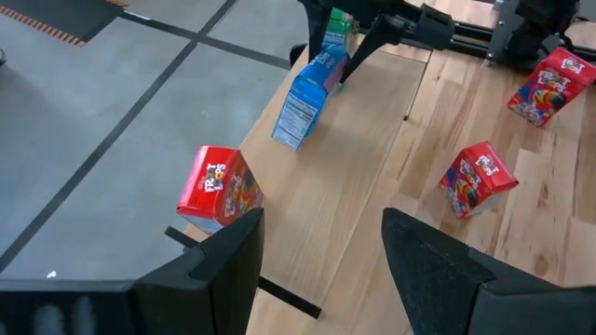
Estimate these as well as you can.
does the spot at pixel (x=47, y=26) sit closer to the lens than the spot at pixel (x=358, y=237) does
Answer yes or no. no
does the spot at pixel (x=241, y=279) sit closer to the lens than the spot at pixel (x=480, y=248) does
Answer yes or no. yes
does the spot at pixel (x=14, y=151) sit closer to the lens than the spot at pixel (x=565, y=62) does
Answer yes or no. no
What's the straight distance from the spot at pixel (x=358, y=237) over to the spot at pixel (x=47, y=26)? Give it in centimeters. Round it. about 304 centimetres
Depth estimate for the spot at pixel (x=235, y=118), please. Give it in centimeters. Round it. about 175 centimetres
